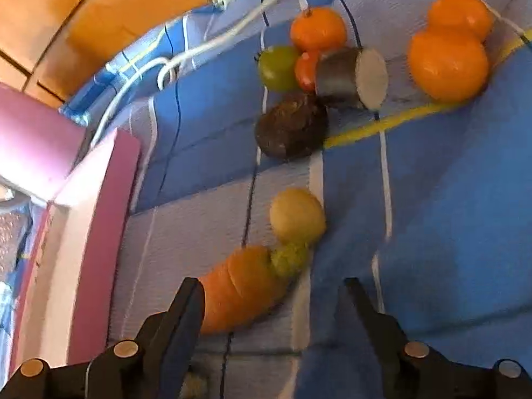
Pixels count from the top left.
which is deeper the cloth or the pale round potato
pale round potato
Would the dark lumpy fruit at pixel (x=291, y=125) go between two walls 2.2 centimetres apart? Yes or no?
no
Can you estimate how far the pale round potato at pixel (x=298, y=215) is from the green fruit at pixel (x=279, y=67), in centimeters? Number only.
11.2
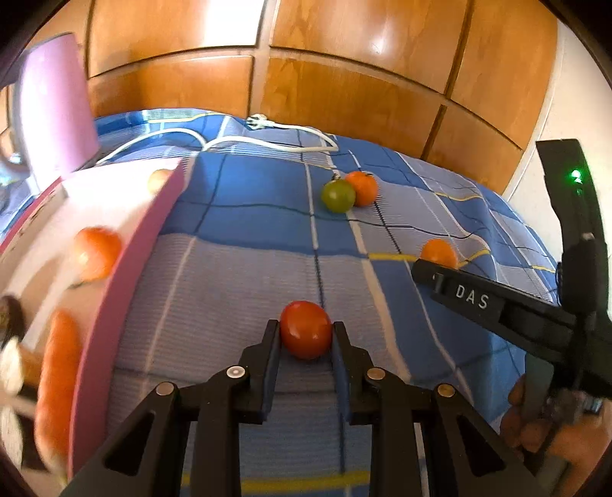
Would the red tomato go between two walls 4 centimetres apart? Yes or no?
yes
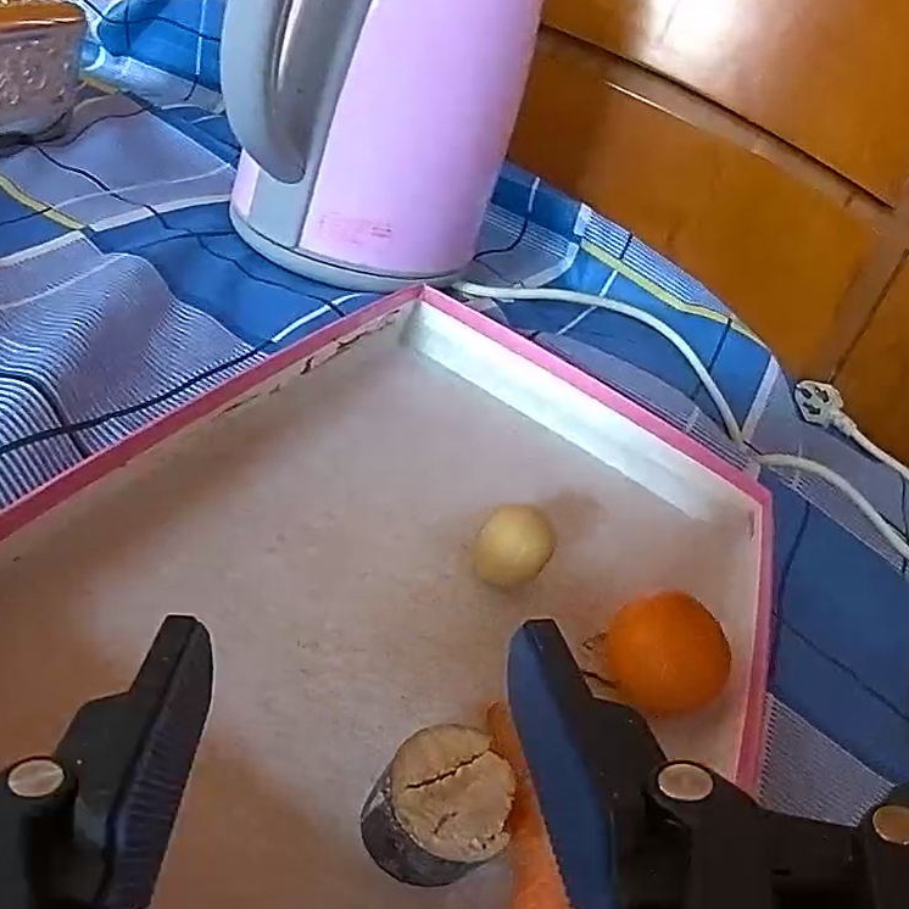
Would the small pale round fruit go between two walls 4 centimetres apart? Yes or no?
yes
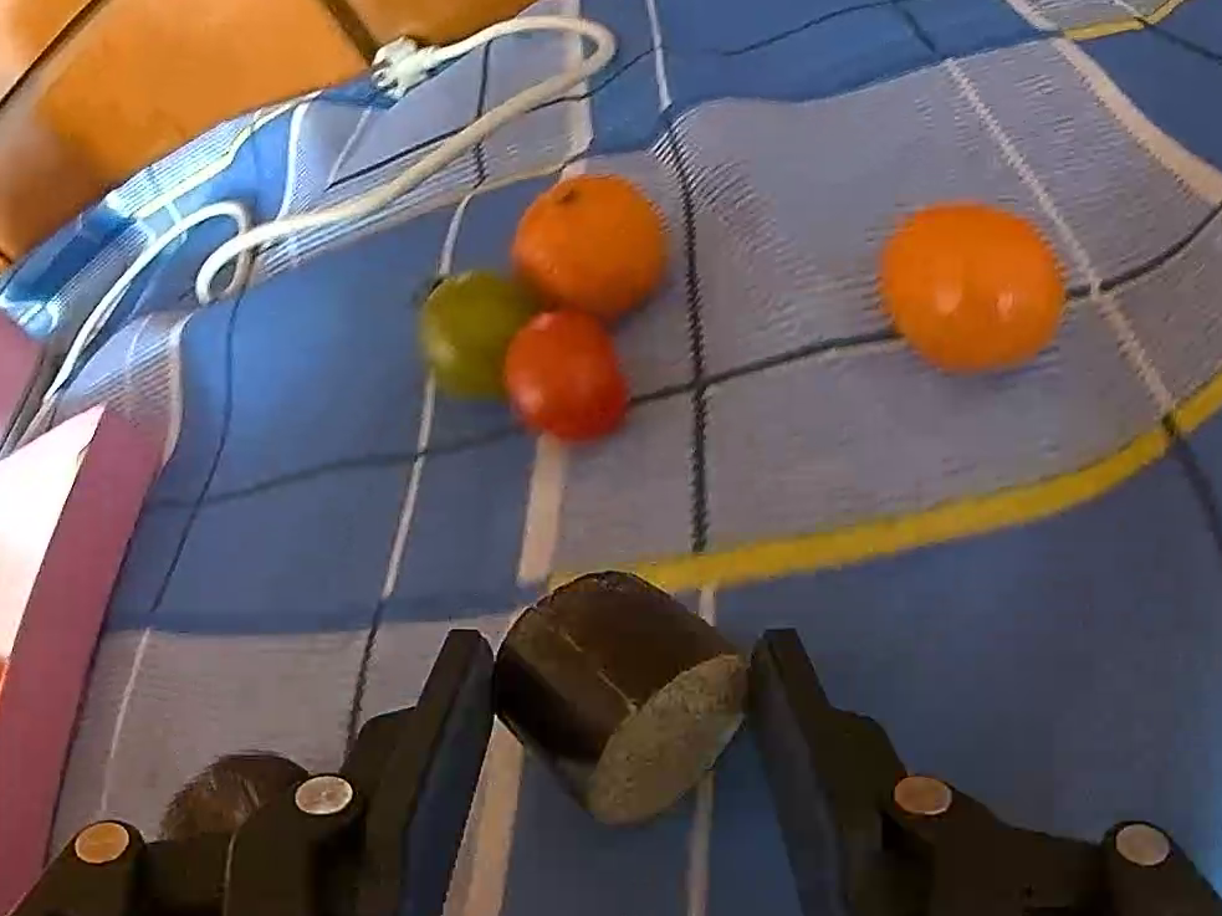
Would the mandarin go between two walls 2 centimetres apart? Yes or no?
no
